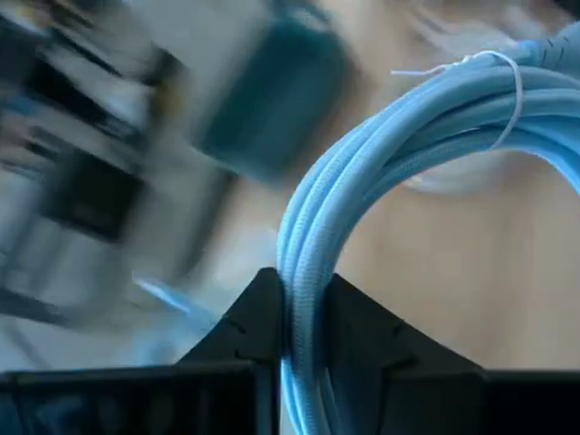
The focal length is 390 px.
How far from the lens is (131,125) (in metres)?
2.786

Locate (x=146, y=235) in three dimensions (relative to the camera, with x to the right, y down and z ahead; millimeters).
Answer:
(-840, 103, 2252)

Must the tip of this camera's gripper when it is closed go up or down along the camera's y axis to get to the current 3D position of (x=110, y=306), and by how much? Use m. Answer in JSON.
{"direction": "down", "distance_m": 0.491}

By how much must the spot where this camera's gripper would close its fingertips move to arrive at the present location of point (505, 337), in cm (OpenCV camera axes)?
(13.4, 5.7, 14.6)

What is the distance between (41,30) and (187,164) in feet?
4.348

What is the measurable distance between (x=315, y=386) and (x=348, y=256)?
27.0 centimetres

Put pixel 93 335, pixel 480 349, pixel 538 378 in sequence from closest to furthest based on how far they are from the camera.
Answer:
pixel 538 378, pixel 480 349, pixel 93 335

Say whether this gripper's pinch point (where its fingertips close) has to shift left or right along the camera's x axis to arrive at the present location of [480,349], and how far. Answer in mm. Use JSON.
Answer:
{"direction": "right", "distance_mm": 121}

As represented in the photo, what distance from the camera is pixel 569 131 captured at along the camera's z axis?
0.109 metres

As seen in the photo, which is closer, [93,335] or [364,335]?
[364,335]

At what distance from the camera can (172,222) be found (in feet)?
6.987

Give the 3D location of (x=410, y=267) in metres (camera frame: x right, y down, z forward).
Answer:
(0.095, 0.040, 0.315)

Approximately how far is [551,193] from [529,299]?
74 millimetres

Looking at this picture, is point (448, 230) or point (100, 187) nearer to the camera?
point (448, 230)

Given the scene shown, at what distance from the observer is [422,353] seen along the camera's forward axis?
6.4cm

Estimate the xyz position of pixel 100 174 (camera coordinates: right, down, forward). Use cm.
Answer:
(-123.9, -28.1, 249.8)

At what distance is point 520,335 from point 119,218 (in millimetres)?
2658

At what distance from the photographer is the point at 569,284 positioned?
0.246m

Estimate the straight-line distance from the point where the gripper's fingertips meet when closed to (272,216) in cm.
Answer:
33.0

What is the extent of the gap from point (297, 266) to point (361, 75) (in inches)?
15.47

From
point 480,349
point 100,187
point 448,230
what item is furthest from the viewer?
point 100,187

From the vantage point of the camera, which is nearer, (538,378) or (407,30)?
(538,378)

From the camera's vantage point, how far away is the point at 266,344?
0.066 m

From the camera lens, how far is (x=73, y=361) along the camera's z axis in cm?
220.9

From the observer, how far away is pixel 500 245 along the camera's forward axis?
279mm

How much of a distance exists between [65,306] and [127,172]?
1.005 meters

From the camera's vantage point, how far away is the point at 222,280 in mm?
449
